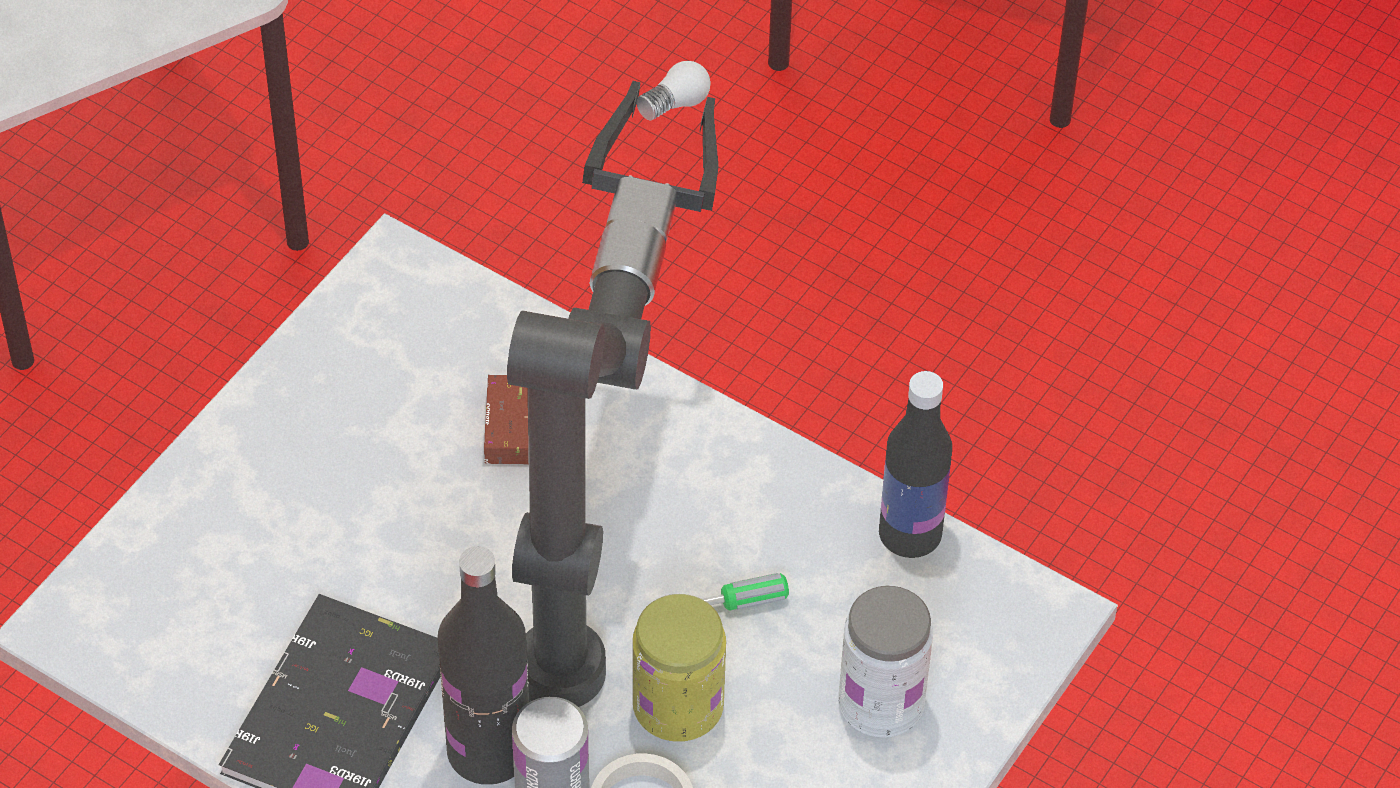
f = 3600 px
Guess how far the jar near <678, 667> is from the lens.
[A] 19 ft [B] 10 ft [C] 3 ft [D] 6 ft
-> B
How far is the bulb near <676, 90> from where the picture was taken?
[A] 11 ft [B] 17 ft
-> A
Need the closer of the surface at <1180, 607> and the bottle near <481, 673> to the camera.
[A] the bottle near <481, 673> [B] the surface at <1180, 607>
-> A
Are the camera and the surface at <903, 524> separated by more than 20 ft?
[A] No [B] Yes
-> A
